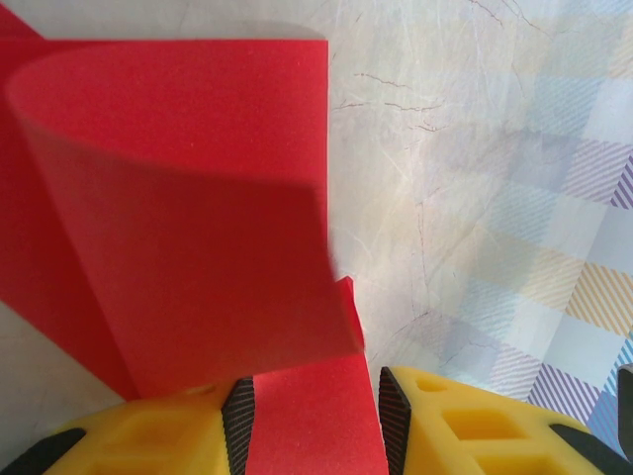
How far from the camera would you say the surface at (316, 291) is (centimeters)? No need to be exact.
10
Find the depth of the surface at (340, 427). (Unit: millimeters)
126
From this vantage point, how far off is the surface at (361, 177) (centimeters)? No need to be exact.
10
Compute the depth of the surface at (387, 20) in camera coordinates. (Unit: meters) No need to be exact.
0.09
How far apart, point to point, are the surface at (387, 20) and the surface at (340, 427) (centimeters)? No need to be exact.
12
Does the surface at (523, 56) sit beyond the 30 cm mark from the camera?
no
